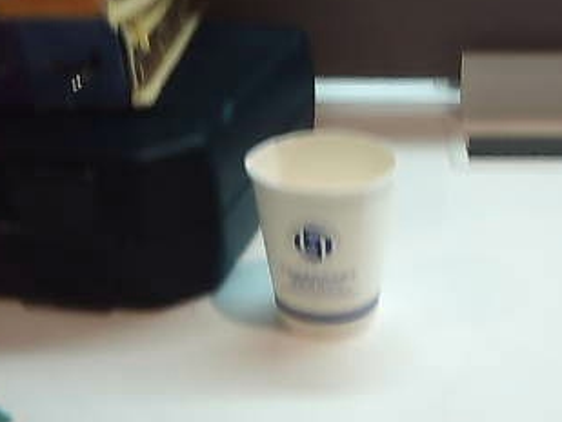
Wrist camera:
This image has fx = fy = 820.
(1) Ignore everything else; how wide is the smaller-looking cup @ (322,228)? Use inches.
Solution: 2.3 inches.
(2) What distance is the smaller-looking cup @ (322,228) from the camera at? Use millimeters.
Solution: 375 millimeters.
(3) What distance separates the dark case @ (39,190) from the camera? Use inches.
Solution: 16.0 inches.
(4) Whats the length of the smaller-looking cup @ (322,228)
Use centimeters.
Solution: 9.6 centimeters.
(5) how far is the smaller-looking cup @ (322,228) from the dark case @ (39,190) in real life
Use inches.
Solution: 5.7 inches.
